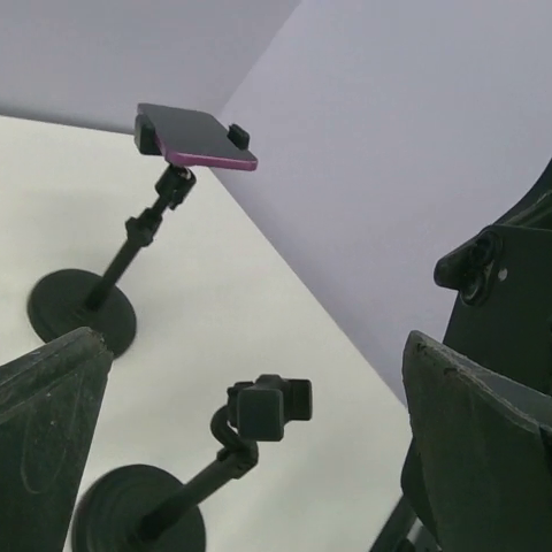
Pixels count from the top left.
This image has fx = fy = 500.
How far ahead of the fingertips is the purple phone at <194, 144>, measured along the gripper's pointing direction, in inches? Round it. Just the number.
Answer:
9
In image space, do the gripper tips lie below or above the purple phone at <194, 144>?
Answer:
Below.
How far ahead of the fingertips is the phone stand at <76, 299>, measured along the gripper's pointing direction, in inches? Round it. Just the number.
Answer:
9
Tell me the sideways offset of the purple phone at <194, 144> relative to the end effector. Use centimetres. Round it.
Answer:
5 to the left
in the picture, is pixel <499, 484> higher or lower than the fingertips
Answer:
Lower.
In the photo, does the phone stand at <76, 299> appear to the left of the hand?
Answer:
Yes.
